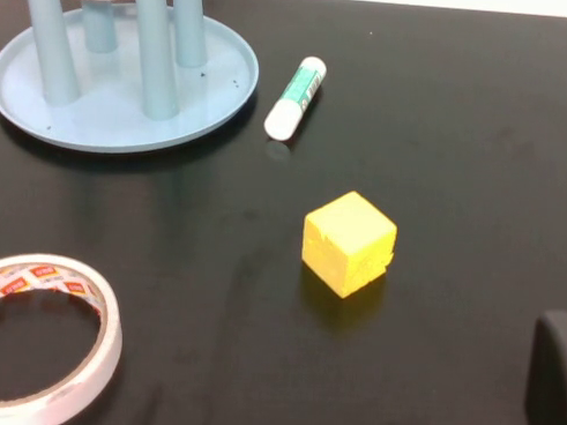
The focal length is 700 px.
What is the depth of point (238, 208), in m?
0.43
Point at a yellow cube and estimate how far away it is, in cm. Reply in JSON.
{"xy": [349, 236], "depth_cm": 36.8}
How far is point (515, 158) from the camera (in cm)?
48.5
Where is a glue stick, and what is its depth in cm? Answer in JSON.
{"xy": [282, 120], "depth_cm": 48.1}
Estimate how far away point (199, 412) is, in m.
0.32
